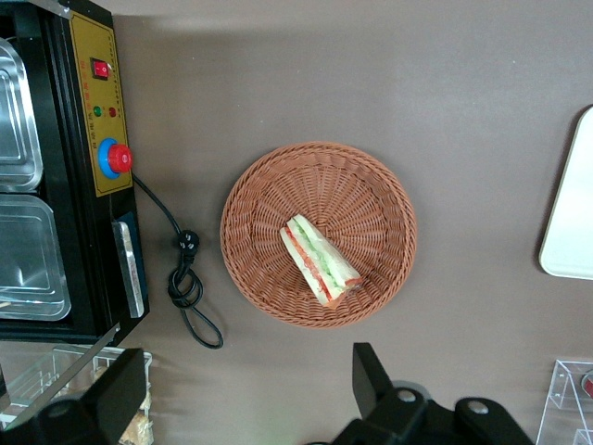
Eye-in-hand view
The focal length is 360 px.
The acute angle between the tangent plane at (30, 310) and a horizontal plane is 20°.
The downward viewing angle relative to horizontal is 75°.
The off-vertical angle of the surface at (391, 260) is 30°.
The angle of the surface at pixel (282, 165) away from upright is 34°.
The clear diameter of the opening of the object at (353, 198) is 27 centimeters.
